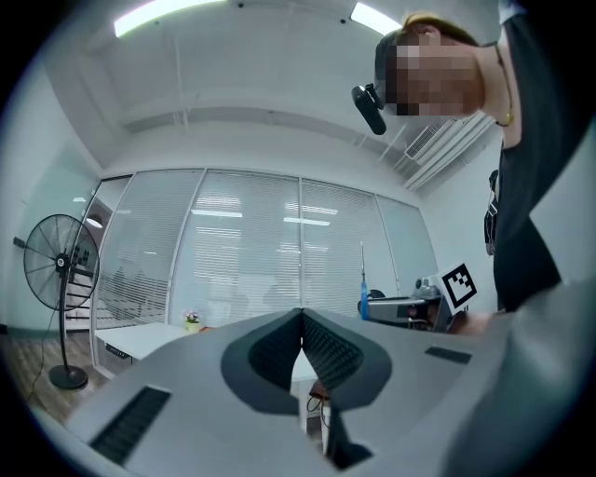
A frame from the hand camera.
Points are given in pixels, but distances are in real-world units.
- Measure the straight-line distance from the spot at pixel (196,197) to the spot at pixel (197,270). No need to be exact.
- 0.7 m.
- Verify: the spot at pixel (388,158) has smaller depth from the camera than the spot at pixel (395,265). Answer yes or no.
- No.
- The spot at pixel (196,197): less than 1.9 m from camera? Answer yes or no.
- Yes.
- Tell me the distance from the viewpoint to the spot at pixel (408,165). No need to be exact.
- 2.0 m.
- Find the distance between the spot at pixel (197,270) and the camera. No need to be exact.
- 1.0 m.
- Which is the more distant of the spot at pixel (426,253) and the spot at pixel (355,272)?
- The spot at pixel (426,253).
